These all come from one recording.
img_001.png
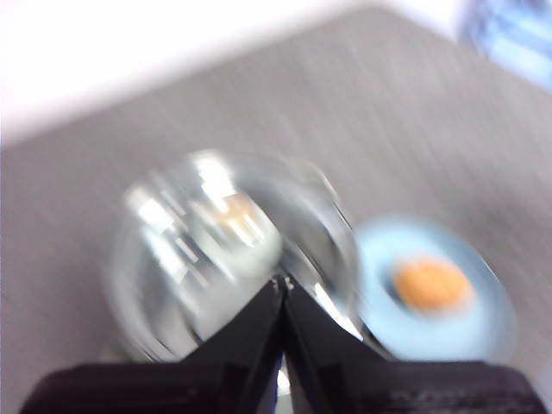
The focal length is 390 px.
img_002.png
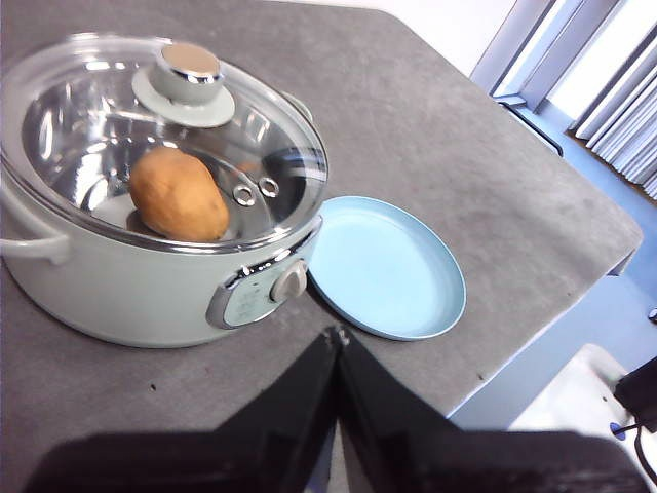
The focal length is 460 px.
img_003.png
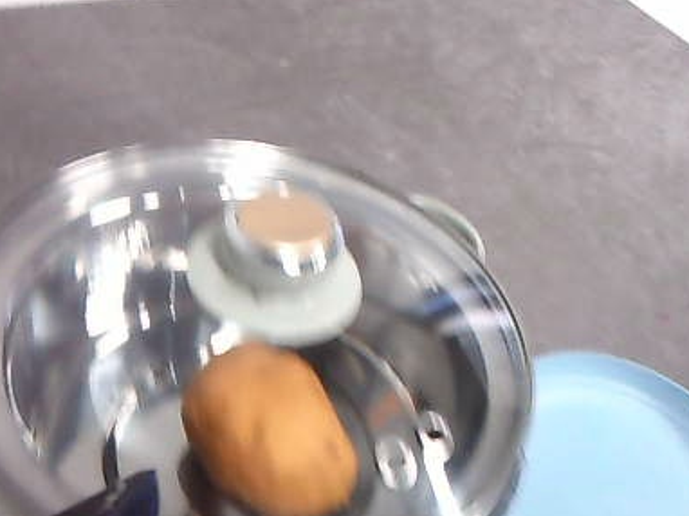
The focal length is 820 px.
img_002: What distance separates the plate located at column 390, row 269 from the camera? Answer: about 0.545 m
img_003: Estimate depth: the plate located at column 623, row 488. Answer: about 0.500 m
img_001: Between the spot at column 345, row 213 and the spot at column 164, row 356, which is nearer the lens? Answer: the spot at column 164, row 356
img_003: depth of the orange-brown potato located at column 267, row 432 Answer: about 0.368 m
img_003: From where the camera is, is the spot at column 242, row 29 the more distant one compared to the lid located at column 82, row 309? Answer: yes
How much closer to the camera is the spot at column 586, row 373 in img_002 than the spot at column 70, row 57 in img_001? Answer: 0.110 m
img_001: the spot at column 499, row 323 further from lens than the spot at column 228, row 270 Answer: yes
